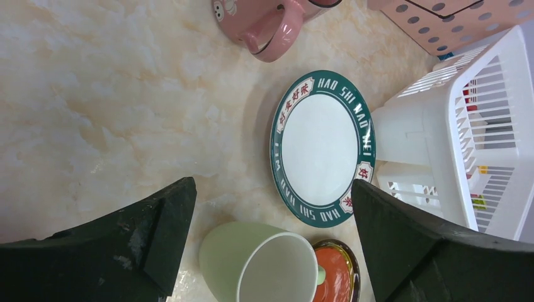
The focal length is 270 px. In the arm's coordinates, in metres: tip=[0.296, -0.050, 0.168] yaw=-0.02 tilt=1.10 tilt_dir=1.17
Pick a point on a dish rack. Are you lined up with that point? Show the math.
Dish rack: pixel (454, 123)
Where the gripper would land if it went straight down: (180, 182)
Error right in the image ~ 0.268 m
Error up in the image ~ 0.070 m
Image right, in the arm's axes = (cos(yaw), sin(yaw)) = (cos(-0.02), sin(-0.02)) = (1.000, -0.020)
Image up, in the arm's axes = (-sin(yaw), cos(yaw)) = (0.020, 1.000)
Move = error right * image right + error up * image up = 0.268 * (1.000, -0.020) + 0.070 * (0.020, 1.000) = (0.269, 0.065) m
New position = tip + move = (0.296, -0.050) + (0.269, 0.065) = (0.565, 0.015) m
Length of the move = sqrt(0.269**2 + 0.065**2) = 0.277 m
Lined up (within 0.02 m)? 0.277 >= 0.02, so no
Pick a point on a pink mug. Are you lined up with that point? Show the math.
Pink mug: pixel (260, 23)
Where the gripper would land if it went straight down: (180, 182)
Error right in the image ~ 0.047 m
Error up in the image ~ 0.151 m
Image right, in the arm's axes = (cos(yaw), sin(yaw)) = (cos(-0.02), sin(-0.02)) = (1.000, -0.020)
Image up, in the arm's axes = (-sin(yaw), cos(yaw)) = (0.020, 1.000)
Move = error right * image right + error up * image up = 0.047 * (1.000, -0.020) + 0.151 * (0.020, 1.000) = (0.050, 0.150) m
New position = tip + move = (0.296, -0.050) + (0.050, 0.150) = (0.346, 0.100) m
Length of the move = sqrt(0.050**2 + 0.150**2) = 0.158 m
Lined up (within 0.02 m)? 0.158 >= 0.02, so no
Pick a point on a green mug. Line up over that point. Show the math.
Green mug: pixel (260, 267)
Where the gripper would land if it went straight down: (180, 182)
Error right in the image ~ 0.072 m
Error up in the image ~ -0.086 m
Image right, in the arm's axes = (cos(yaw), sin(yaw)) = (cos(-0.02), sin(-0.02)) = (1.000, -0.020)
Image up, in the arm's axes = (-sin(yaw), cos(yaw)) = (0.020, 1.000)
Move = error right * image right + error up * image up = 0.072 * (1.000, -0.020) + (-0.086) * (0.020, 1.000) = (0.070, -0.087) m
New position = tip + move = (0.296, -0.050) + (0.070, -0.087) = (0.366, -0.137) m
Length of the move = sqrt(0.070**2 + (-0.087)**2) = 0.112 m
Lined up before the move (within 0.02 m)? 0.112 >= 0.02, so no
